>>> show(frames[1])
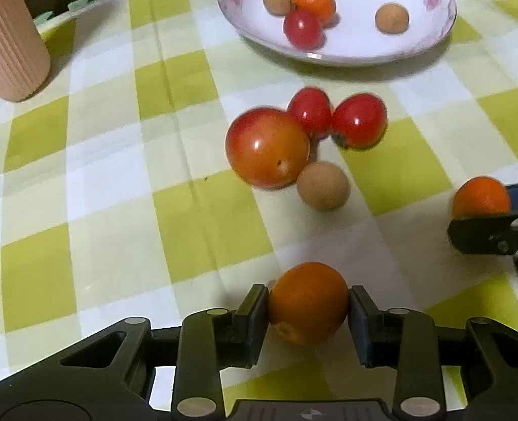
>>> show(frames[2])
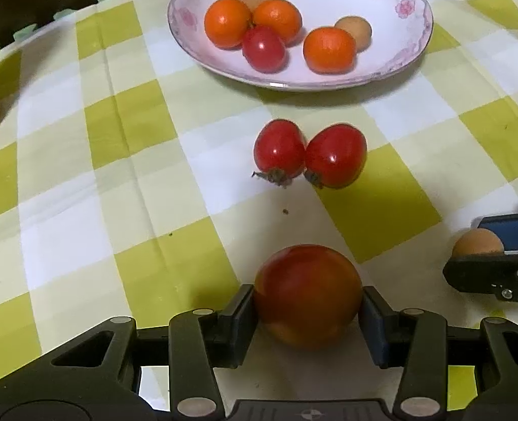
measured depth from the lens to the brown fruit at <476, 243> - 15.5 centimetres.
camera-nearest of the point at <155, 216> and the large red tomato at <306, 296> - The large red tomato at <306, 296>.
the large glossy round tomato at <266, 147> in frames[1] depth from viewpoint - 18.4 centimetres.
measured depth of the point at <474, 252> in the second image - 15.3 centimetres.
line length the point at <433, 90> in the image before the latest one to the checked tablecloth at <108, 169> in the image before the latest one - 22.3 centimetres.
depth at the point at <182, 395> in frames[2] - 6.7 centimetres.
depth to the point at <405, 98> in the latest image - 22.6 centimetres.
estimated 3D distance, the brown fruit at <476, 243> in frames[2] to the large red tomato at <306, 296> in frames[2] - 9.0 centimetres.
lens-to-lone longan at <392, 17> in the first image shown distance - 23.7 centimetres.
